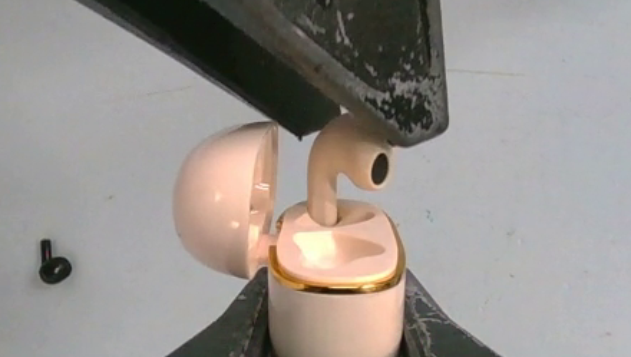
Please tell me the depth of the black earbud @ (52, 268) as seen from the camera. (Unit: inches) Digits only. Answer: 15.0
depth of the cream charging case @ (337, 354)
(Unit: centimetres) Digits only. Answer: 9.1
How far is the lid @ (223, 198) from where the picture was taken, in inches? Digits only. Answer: 3.7
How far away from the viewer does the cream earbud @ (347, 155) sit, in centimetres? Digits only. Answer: 12.0
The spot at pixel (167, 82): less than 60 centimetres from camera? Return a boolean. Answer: true
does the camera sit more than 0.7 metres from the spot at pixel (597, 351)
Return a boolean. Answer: false
